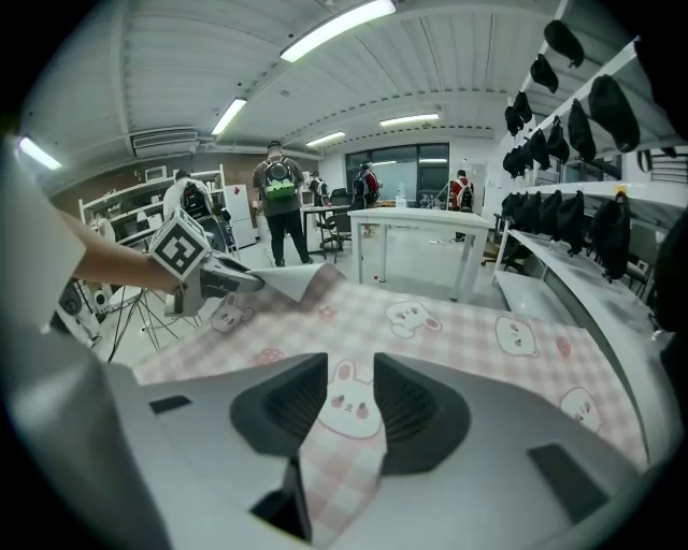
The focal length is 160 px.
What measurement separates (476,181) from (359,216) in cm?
403.1

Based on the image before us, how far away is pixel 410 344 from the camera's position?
21.0 cm

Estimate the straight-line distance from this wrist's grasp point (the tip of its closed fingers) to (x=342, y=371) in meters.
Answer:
0.098

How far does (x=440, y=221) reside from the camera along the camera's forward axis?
73.8cm

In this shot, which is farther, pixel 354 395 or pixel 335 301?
pixel 335 301

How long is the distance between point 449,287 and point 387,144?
4527mm

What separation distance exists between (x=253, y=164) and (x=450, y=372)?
198.63 inches

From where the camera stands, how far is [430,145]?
3.404m

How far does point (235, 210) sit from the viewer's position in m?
3.041

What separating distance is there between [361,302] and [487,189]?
180.45 inches

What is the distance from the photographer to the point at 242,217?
127.00 inches

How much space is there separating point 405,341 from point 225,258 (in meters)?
0.351

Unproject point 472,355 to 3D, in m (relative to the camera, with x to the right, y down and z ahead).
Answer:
(0.165, 0.106, 0.177)

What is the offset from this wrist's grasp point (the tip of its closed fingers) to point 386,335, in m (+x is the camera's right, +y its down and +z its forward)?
(0.060, 0.034, 0.122)

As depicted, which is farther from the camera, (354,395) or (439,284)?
(439,284)

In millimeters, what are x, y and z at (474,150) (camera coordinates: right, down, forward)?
(2992, -3053, 2731)

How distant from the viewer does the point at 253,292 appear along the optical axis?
305 mm

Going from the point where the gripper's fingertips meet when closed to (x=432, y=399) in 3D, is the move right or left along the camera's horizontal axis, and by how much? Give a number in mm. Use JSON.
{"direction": "right", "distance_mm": 41}

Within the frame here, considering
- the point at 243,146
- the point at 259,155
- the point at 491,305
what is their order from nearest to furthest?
the point at 491,305 < the point at 243,146 < the point at 259,155

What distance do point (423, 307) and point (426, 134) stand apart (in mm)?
5181

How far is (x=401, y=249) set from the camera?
8.694 feet

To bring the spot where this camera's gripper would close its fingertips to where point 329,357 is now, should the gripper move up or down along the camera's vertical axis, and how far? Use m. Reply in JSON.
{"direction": "down", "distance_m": 0.054}

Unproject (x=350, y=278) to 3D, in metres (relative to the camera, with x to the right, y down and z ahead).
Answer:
(0.005, 0.020, 1.827)

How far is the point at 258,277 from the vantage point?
291 millimetres

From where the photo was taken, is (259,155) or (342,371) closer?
(342,371)

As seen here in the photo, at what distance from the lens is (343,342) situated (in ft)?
0.736

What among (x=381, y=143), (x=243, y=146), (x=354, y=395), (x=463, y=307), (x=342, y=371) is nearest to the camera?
(x=354, y=395)
